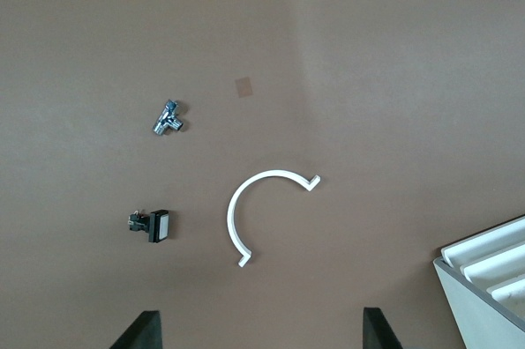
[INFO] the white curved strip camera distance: 22.1 inches
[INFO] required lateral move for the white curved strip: right
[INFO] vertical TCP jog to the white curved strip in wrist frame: up 1.3 inches
